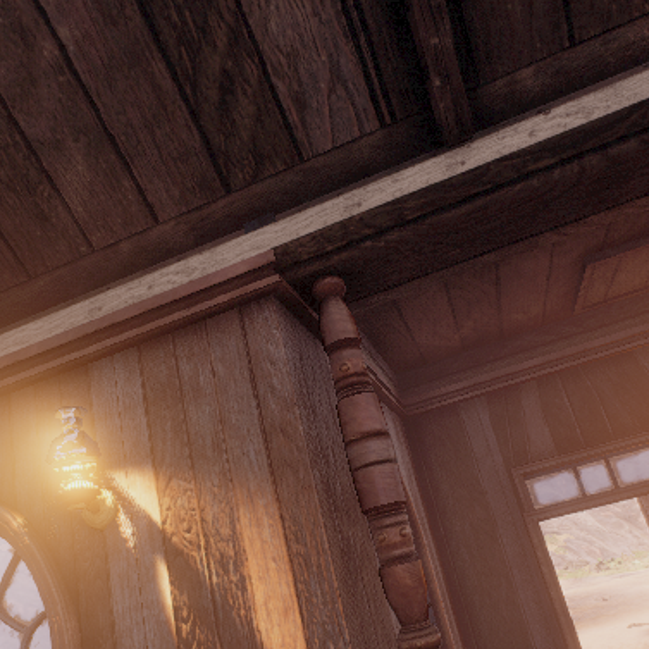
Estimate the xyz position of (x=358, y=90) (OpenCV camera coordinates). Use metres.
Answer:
(0.19, -1.26, 3.21)

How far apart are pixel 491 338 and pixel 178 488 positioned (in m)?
4.58

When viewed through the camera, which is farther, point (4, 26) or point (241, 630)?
point (4, 26)

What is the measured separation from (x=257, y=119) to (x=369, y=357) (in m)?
2.68

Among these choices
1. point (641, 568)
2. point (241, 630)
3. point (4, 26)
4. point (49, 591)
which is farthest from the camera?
point (641, 568)

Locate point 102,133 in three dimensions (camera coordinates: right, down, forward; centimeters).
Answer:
(-128, -108, 339)

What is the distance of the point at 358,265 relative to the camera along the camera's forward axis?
3.28 meters

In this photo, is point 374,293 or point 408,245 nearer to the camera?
point 408,245

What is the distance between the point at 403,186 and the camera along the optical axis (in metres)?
3.08

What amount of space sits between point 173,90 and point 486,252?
6.71 ft

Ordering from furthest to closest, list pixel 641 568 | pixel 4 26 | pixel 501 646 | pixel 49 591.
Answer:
pixel 641 568 > pixel 501 646 > pixel 4 26 > pixel 49 591

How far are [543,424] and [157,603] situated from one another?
4849 millimetres

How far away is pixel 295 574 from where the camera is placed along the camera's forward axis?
2.62m

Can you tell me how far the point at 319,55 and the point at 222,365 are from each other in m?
1.76

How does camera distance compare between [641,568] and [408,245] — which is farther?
[641,568]

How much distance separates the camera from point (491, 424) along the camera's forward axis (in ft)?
21.0

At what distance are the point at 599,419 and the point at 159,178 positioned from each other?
5216mm

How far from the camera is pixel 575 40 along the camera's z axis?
10.0ft

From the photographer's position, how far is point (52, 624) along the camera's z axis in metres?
2.87

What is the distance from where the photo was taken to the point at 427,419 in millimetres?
6657

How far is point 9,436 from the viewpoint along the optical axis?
11.4 feet

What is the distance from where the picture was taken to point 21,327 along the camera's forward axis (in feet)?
11.9

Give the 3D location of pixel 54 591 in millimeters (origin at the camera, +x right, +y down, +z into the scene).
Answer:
(-1490, 1480, 2917)
